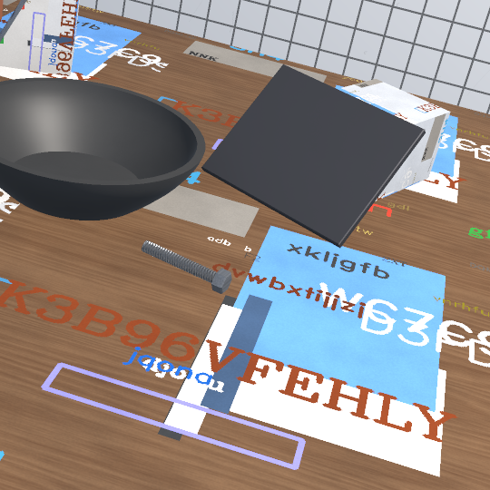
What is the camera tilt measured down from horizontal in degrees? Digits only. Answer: 29
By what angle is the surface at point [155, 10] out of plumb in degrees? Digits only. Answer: 0
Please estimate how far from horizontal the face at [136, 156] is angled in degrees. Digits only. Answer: 45
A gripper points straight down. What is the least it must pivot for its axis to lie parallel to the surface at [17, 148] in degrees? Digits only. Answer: 47
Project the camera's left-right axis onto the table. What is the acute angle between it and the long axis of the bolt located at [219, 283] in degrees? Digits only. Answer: 28
